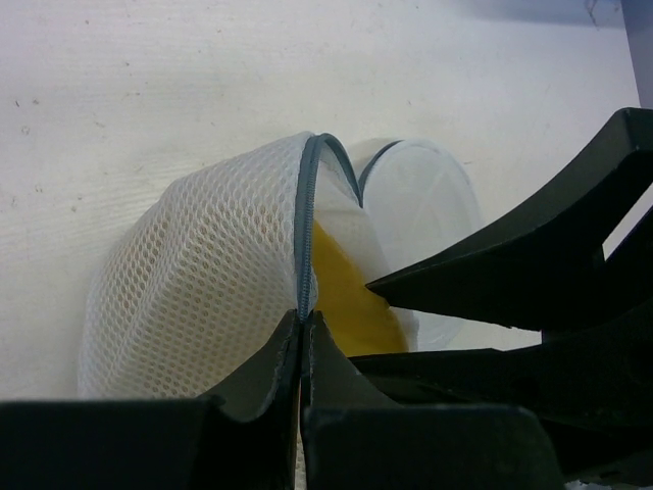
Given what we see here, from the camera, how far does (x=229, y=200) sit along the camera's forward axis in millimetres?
145

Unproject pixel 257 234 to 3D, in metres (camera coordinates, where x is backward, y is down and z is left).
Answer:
(-0.140, -0.005, 0.026)

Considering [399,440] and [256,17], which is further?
[256,17]

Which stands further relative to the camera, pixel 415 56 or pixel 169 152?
pixel 415 56

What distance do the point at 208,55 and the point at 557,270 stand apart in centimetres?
23.7

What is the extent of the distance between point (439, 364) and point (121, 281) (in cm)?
13.3

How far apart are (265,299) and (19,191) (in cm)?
15.4

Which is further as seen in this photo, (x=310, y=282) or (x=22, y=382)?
(x=22, y=382)

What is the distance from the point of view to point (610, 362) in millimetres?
81

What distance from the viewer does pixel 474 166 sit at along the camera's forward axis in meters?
0.377

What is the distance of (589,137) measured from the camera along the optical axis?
49.3 centimetres

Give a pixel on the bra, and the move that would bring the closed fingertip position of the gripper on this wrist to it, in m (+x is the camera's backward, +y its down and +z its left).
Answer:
[347,291], offset (-0.033, -0.005, -0.015)

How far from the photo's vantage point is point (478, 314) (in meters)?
0.171

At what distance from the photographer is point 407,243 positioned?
1.058ft

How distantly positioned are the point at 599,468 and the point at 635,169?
7.6cm

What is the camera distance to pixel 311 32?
29.6 cm

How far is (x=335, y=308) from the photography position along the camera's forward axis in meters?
0.180

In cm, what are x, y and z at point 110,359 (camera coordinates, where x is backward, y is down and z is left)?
(-17.0, 4.8, 9.6)
